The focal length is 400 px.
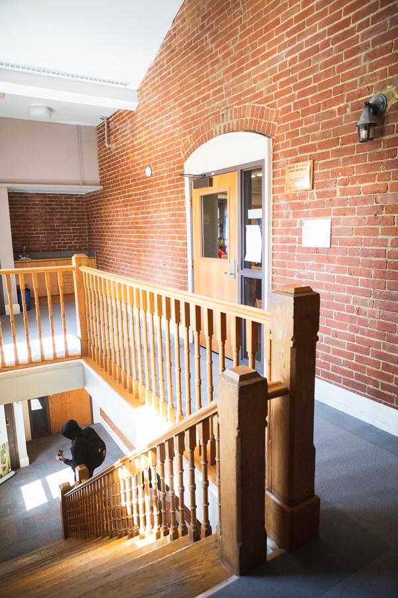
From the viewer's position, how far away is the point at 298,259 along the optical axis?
3.29 metres

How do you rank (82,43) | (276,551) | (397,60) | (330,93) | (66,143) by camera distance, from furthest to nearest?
(66,143) > (82,43) > (330,93) > (397,60) > (276,551)

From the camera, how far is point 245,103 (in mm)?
3656

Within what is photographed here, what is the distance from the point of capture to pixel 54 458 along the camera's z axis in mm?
7738

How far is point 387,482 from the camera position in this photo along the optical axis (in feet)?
7.06

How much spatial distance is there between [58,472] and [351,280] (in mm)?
6582

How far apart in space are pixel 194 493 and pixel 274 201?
2.42m

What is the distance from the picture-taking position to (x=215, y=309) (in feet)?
7.20

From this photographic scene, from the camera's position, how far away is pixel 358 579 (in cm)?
152

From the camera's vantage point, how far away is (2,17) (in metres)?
4.10

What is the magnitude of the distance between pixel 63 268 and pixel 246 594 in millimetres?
3458

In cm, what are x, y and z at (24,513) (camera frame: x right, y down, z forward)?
(-268, 329, 615)

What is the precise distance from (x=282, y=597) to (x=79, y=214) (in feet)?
27.1

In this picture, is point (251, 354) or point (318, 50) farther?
point (318, 50)

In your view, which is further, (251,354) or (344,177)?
(344,177)

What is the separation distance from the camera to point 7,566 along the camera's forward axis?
3.84 m

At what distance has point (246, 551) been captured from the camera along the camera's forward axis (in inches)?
61.5

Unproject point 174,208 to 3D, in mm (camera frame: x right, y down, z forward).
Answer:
(-306, -1137, 5051)

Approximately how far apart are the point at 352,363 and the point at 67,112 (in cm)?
615

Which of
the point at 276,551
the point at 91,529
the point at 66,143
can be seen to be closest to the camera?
the point at 276,551

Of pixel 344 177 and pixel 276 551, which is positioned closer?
pixel 276 551

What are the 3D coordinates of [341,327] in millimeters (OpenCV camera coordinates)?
(1068, 211, 2984)

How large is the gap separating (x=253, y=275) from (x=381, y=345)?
155cm
